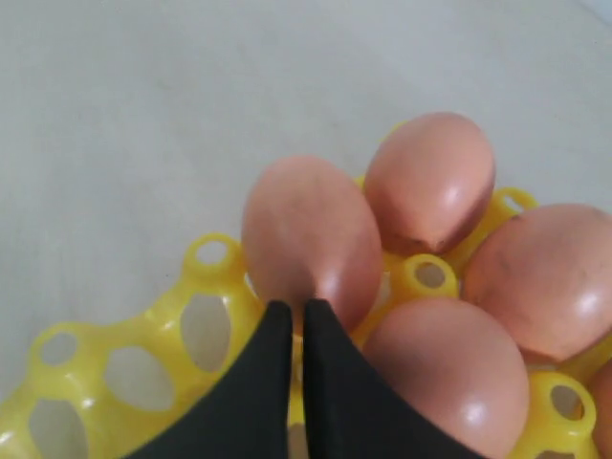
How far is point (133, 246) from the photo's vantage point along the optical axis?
0.19m

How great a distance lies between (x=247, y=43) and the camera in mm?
280

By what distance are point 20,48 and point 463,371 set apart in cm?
26.8

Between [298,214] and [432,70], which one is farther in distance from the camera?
[432,70]

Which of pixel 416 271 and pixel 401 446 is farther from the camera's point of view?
pixel 416 271

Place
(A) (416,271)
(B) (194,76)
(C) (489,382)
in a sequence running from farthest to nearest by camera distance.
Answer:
(B) (194,76)
(A) (416,271)
(C) (489,382)

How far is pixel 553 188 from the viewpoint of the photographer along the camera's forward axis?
0.784ft

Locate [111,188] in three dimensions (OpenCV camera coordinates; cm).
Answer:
(-8.4, -0.9, 20.7)

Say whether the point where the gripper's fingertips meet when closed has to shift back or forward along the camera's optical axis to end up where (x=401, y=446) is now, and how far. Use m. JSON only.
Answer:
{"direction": "back", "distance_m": 0.055}

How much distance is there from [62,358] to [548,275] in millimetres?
149

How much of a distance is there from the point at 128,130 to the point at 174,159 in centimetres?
2.9

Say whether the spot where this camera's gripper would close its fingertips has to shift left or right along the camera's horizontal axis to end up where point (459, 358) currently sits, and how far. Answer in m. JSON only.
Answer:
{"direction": "right", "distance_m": 0.036}

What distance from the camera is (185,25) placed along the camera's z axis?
0.28 metres

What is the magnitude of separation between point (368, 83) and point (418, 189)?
140 millimetres

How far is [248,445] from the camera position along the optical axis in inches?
2.53

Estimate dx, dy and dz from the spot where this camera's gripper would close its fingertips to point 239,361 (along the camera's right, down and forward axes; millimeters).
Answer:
(-11, -4, -33)

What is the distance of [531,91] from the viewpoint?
0.933 feet

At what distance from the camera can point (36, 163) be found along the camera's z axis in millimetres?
211

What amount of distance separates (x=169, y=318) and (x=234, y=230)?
4.6cm

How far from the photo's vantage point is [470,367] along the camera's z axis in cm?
10.6

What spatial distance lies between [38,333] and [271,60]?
18.3 cm

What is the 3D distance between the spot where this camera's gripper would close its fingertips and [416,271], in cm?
4.3

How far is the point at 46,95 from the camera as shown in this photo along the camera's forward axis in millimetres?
236

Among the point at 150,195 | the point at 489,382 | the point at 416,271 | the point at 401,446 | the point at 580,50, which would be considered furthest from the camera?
the point at 580,50

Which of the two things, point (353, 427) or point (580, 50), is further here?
point (580, 50)

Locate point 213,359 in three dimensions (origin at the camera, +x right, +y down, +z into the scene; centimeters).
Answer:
(-1.7, 2.8, 8.9)

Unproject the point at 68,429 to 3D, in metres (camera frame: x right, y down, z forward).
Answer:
(-0.071, 0.067, 0.144)
